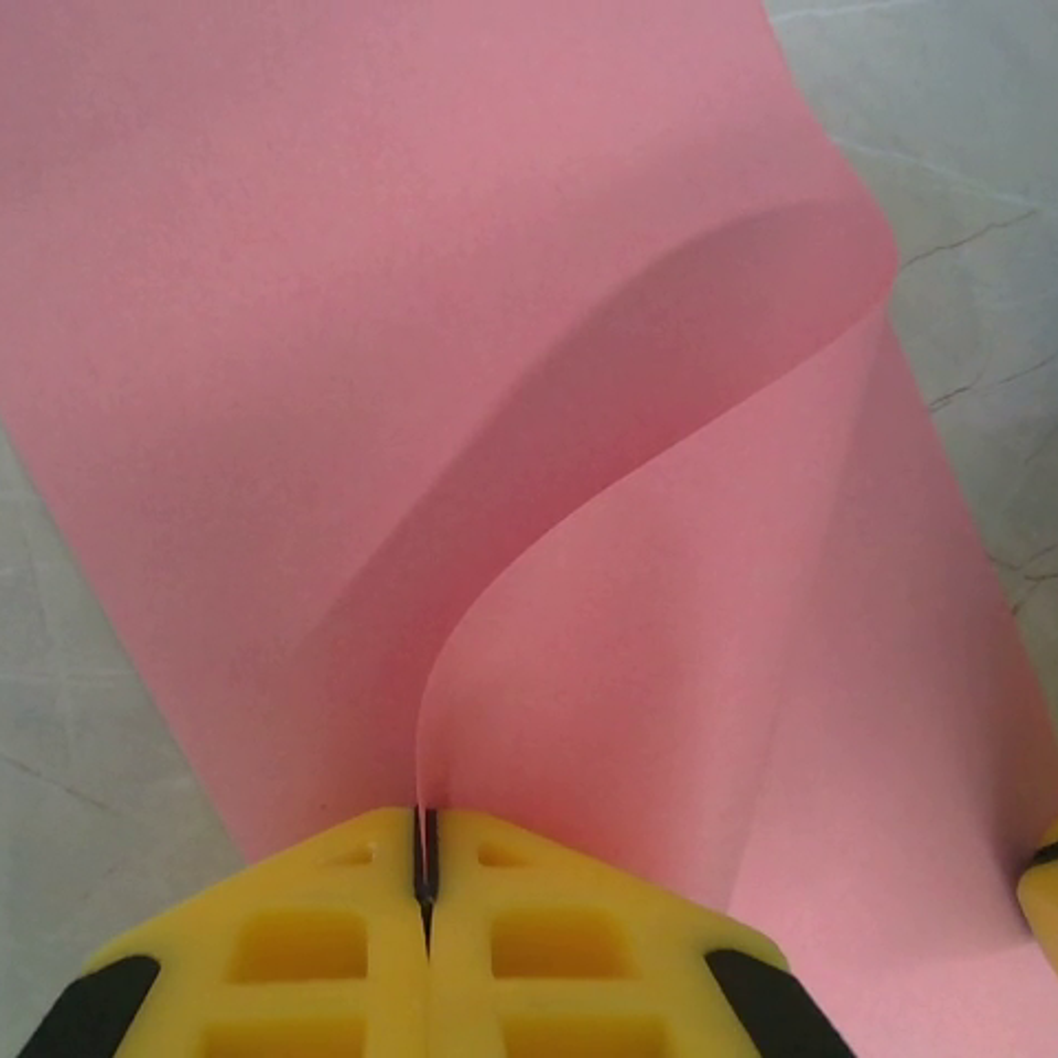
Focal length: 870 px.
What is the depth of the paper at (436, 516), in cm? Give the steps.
Physical size ~ 9.8 cm
Edges: (143, 677), (896, 266)
Apparent size = sqrt((896 - 143)**2 + (677 - 266)**2) = 858 px
Depth = focal length * physical size / apparent size = 870 * 9.8 / 858 = 9.9 cm
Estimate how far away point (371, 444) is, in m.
0.092
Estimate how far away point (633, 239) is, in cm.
9.6
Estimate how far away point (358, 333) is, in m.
0.091
